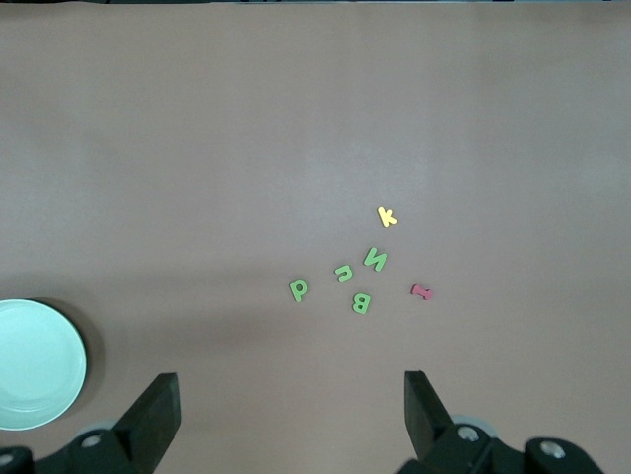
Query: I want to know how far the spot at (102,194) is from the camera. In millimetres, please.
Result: The camera is 593 mm from the spot at (102,194).
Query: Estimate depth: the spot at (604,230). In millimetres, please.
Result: About 646 mm from the camera.
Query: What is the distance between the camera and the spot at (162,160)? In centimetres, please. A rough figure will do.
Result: The camera is 60 cm from the spot at (162,160).
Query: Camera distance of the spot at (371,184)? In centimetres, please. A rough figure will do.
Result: I'd say 62 cm.
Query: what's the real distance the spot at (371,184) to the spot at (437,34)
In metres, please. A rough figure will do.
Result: ~0.27 m
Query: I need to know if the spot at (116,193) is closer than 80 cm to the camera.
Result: yes
